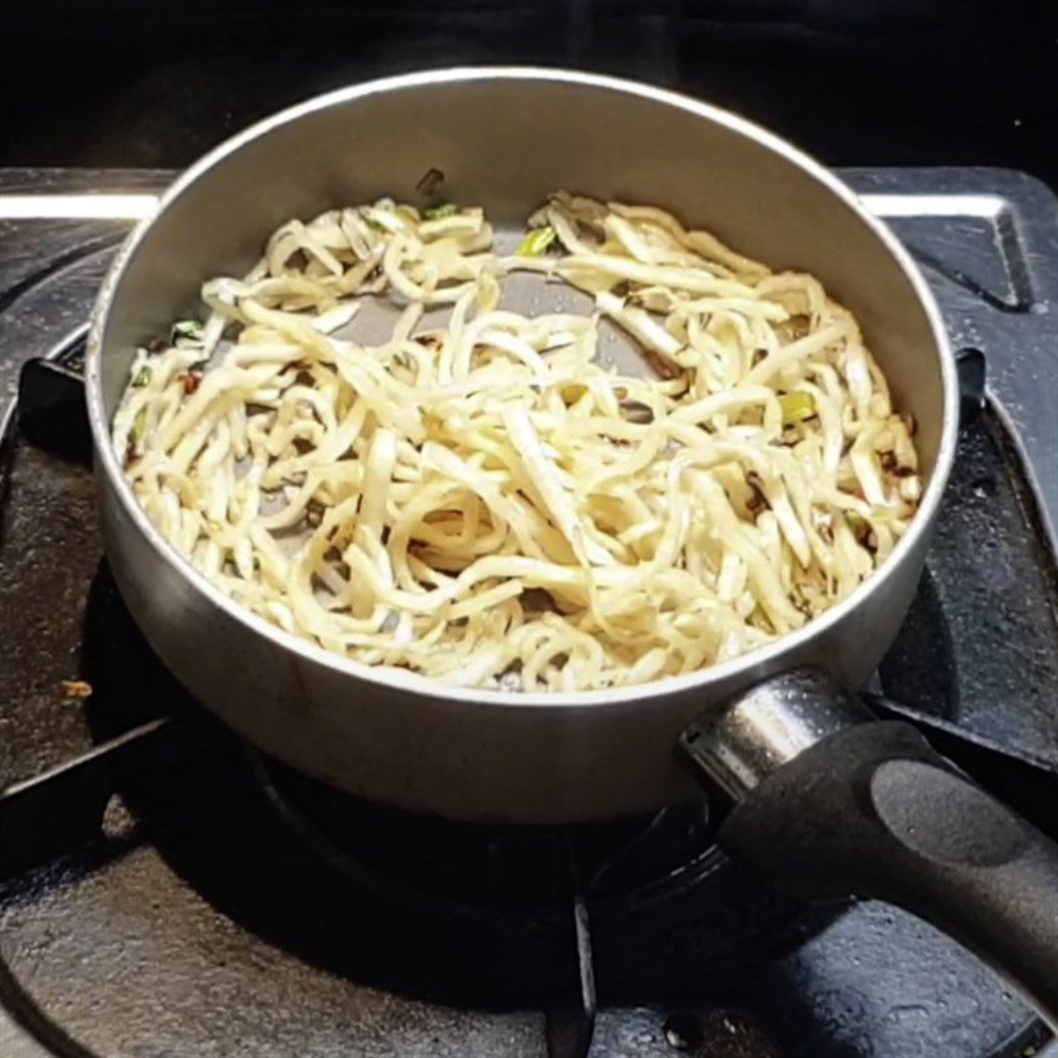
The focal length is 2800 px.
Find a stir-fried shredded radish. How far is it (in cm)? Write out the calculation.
Location: (517, 450)
Edges: (114, 423), (914, 470)
Apparent span = sqrt((914 - 114)**2 + (470 - 423)**2) = 801 px
True span ~ 17.8 cm
Distance from the camera = focal length * true span / apparent span = 2800 * 17.8 / 801 = 62.2 cm
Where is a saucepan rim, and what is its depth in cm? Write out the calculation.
Location: (482, 694)
Edges: (91, 364), (951, 437)
Apparent span = sqrt((951 - 91)**2 + (437 - 364)**2) = 863 px
True span ~ 17.2 cm
Distance from the camera = focal length * true span / apparent span = 2800 * 17.2 / 863 = 55.8 cm
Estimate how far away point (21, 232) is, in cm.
70.6
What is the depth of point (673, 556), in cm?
59.4
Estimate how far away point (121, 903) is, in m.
0.578
